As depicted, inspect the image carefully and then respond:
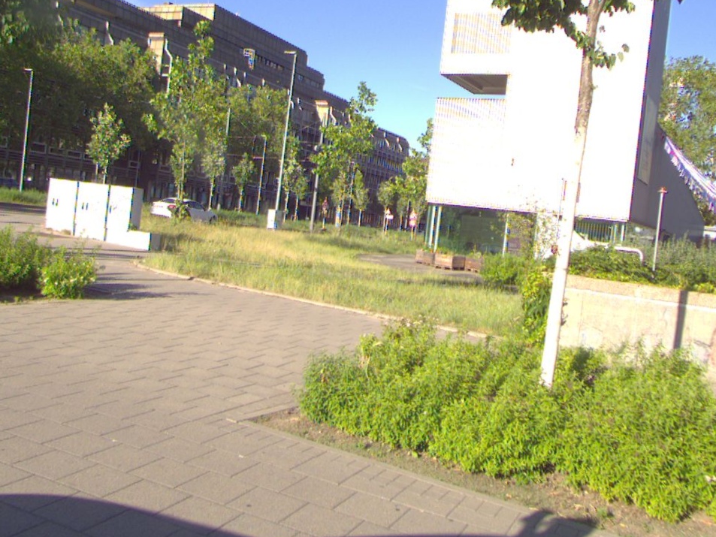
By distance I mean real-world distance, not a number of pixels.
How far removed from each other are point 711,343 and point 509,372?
3446 mm

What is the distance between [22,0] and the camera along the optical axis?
8.67 meters

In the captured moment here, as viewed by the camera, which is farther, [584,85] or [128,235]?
[128,235]

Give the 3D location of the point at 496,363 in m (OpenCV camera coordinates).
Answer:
(1.13, 0.75, 6.13)

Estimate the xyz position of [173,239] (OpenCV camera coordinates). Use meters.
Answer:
(-5.17, -0.79, 20.78)

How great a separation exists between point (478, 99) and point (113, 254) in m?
22.8

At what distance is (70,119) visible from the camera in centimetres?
6874

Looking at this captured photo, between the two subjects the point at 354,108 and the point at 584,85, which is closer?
the point at 584,85

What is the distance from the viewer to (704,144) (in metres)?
66.0

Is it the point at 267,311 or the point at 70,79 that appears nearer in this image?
the point at 267,311

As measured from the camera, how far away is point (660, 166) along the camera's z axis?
121 feet

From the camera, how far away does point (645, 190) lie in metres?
34.0

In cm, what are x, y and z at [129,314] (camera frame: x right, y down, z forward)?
(-251, 48, 817)

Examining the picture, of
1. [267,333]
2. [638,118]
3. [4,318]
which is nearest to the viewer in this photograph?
[4,318]

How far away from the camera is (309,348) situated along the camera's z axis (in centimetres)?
747

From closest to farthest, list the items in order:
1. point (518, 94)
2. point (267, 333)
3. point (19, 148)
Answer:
point (267, 333) → point (518, 94) → point (19, 148)

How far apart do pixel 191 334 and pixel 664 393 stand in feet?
14.5

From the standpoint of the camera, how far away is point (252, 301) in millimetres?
10235

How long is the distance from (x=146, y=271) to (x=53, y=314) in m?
4.77

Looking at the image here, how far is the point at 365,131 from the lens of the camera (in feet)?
123

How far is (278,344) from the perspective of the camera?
7.51 metres

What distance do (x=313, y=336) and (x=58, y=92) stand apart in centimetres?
6643

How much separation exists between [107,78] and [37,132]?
31.0ft
